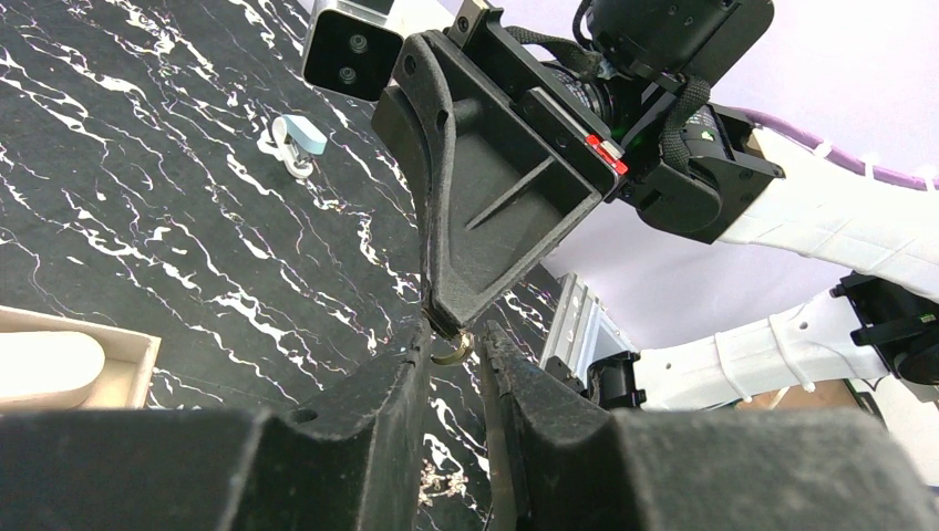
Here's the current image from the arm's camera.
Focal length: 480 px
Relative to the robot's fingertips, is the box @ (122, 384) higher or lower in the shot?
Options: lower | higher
lower
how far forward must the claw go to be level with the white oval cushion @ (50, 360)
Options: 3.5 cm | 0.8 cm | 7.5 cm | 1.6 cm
3.5 cm
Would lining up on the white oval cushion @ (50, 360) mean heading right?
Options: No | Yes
No
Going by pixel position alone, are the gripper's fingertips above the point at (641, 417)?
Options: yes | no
yes
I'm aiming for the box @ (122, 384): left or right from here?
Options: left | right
left
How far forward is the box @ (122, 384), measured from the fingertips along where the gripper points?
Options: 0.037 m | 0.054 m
0.037 m
